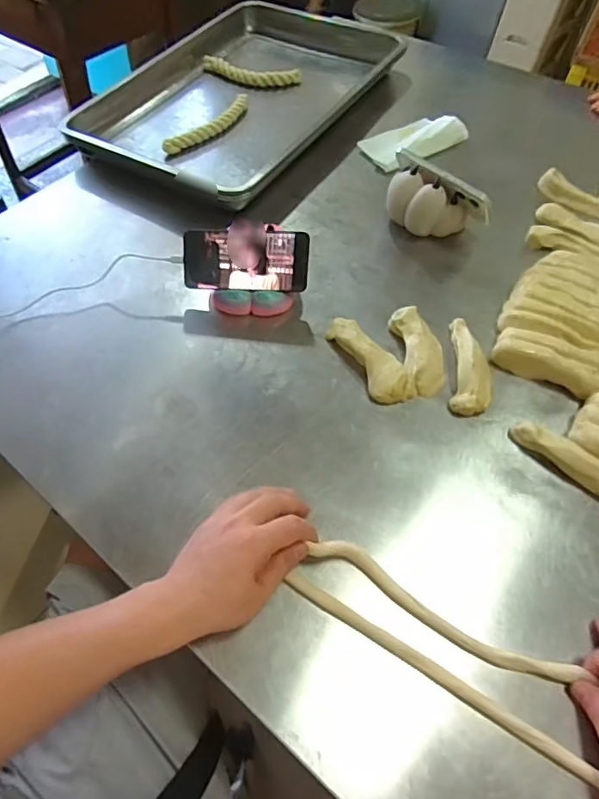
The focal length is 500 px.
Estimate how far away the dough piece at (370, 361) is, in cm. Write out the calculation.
Opposite edges: (338, 318), (401, 402)
True size across the line of sight: about 13.0 cm
Size in pixels = sqrt((401 - 338)^2 + (402 - 318)^2) = 105 px
Depth = focal length * true size / size in pixels = 500 * 13.0 / 105 = 61.9 cm
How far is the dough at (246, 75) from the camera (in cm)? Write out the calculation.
Opposite edges: (202, 67), (301, 82)
True size across the line of sight: about 21.1 cm
Size in pixels = sqrt((301 - 202)^2 + (82 - 67)^2) = 100 px
Depth = focal length * true size / size in pixels = 500 * 21.1 / 100 = 105.5 cm
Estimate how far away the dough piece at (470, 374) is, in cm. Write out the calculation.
Opposite edges: (463, 320), (462, 417)
True size across the line of sight: about 11.8 cm
Size in pixels = sqrt((463 - 462)^2 + (417 - 320)^2) = 97 px
Depth = focal length * true size / size in pixels = 500 * 11.8 / 97 = 60.8 cm
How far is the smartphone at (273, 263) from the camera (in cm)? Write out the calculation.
Opposite edges: (182, 257), (309, 261)
True size across the line of sight: about 16.9 cm
Size in pixels = sqrt((309 - 182)^2 + (261 - 257)^2) = 127 px
Depth = focal length * true size / size in pixels = 500 * 16.9 / 127 = 66.5 cm
